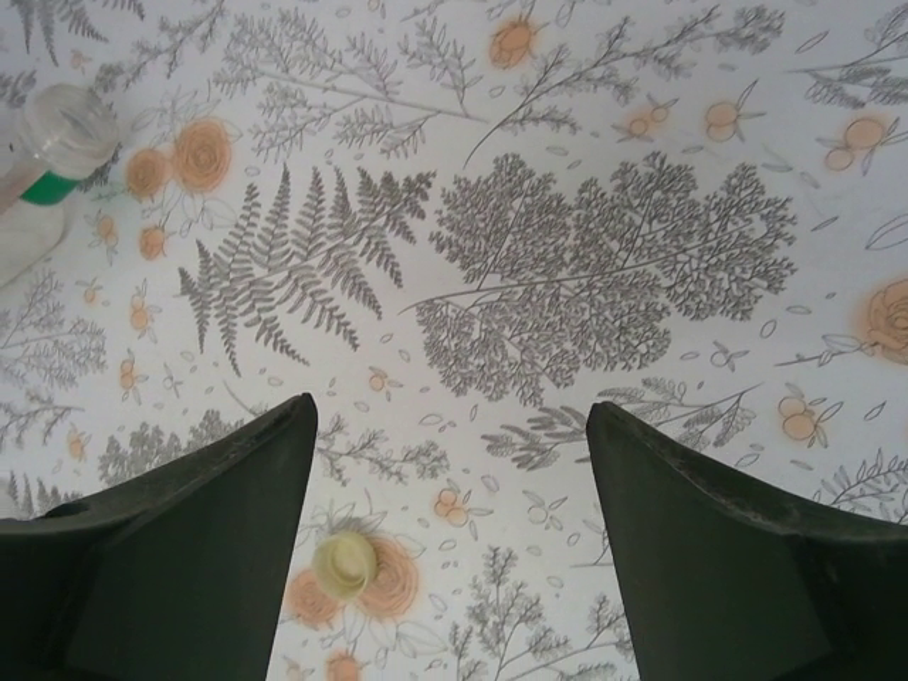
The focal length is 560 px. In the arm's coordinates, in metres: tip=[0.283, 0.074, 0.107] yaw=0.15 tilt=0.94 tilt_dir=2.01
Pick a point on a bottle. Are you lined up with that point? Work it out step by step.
Bottle: pixel (64, 135)
Going straight down, the gripper lands at: (536, 386)
Offset right in the picture ≈ -0.227 m
Offset up in the picture ≈ 0.122 m
Picture right, in the arm's axes = (cos(yaw), sin(yaw)) = (cos(0.15), sin(0.15)) = (0.989, 0.149)
Picture up, in the arm's axes = (-sin(yaw), cos(yaw)) = (-0.149, 0.989)
Move = offset right × picture right + offset up × picture up = -0.227 × (0.989, 0.149) + 0.122 × (-0.149, 0.989) = (-0.243, 0.087) m
New position = tip + move = (0.283, 0.074) + (-0.243, 0.087) = (0.040, 0.161) m
Distance to move = √((-0.243)² + 0.087²) = 0.258 m
Lined up (within 0.02 m)? 0.258 ≥ 0.02, so no
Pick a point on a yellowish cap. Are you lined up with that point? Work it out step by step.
Yellowish cap: pixel (345, 563)
Going straight down, the gripper lands at: (536, 386)
Offset right in the picture ≈ -0.093 m
Offset up in the picture ≈ -0.089 m
Picture right, in the arm's axes = (cos(yaw), sin(yaw)) = (cos(0.15), sin(0.15)) = (0.989, 0.149)
Picture up, in the arm's axes = (-sin(yaw), cos(yaw)) = (-0.149, 0.989)
Move = offset right × picture right + offset up × picture up = -0.093 × (0.989, 0.149) + (-0.089) × (-0.149, 0.989) = (-0.079, -0.102) m
New position = tip + move = (0.283, 0.074) + (-0.079, -0.102) = (0.204, -0.028) m
Distance to move = √((-0.079)² + (-0.102)²) = 0.129 m
Lined up (within 0.02 m)? 0.129 ≥ 0.02, so no
